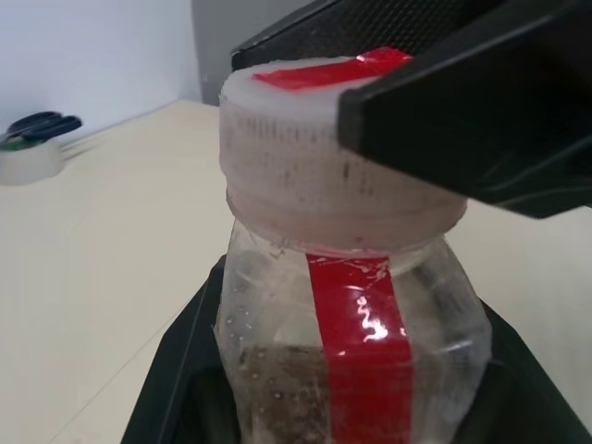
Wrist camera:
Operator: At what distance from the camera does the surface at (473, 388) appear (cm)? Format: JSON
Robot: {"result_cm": 6.1}
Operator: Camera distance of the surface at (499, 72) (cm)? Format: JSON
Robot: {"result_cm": 4.8}
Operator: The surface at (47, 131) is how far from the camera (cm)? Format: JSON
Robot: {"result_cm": 46.9}
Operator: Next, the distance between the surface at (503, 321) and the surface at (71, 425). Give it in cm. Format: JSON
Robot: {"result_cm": 25.7}
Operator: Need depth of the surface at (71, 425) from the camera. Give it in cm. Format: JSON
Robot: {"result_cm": 22.1}
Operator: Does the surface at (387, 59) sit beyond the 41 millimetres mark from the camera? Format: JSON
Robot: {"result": true}
